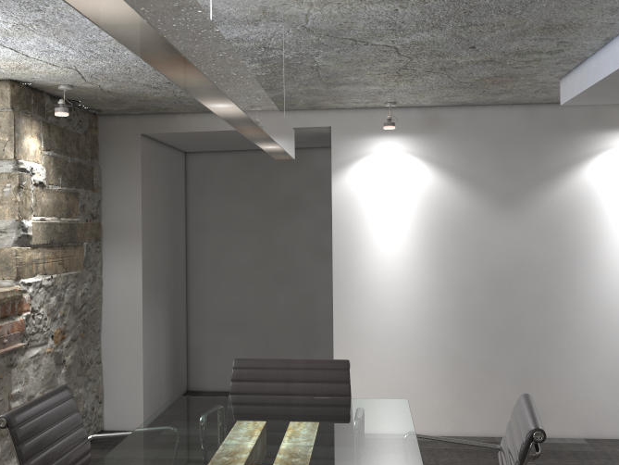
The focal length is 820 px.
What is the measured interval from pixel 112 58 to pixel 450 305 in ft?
9.09

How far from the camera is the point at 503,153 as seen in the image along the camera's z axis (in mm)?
5362

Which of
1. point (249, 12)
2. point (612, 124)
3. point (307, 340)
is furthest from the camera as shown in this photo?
point (307, 340)

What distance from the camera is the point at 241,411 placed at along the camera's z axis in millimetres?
2931

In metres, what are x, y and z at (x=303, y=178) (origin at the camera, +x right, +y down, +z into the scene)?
(-0.06, -0.45, 6.82)

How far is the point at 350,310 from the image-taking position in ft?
17.8

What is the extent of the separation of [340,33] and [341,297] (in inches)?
95.9

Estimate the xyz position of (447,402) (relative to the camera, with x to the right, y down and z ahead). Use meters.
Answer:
(0.89, 1.10, 5.39)

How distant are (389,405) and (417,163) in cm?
263

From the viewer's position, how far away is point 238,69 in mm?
1779

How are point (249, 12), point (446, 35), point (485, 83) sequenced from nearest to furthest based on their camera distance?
1. point (249, 12)
2. point (446, 35)
3. point (485, 83)

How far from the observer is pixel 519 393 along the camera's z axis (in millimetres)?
5361

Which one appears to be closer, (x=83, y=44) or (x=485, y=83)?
(x=83, y=44)

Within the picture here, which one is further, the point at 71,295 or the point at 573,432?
the point at 573,432

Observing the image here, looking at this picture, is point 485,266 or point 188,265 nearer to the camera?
point 485,266

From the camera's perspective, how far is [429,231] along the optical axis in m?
5.40

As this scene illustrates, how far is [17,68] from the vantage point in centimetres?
391

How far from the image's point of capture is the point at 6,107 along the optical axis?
4186mm

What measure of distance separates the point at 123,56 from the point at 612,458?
3.56 m

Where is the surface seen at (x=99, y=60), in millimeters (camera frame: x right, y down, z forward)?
(-977, -798, 3770)

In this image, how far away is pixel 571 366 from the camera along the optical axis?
17.5 feet

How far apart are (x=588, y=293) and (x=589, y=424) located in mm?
839

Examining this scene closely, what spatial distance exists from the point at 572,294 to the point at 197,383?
3.17 metres
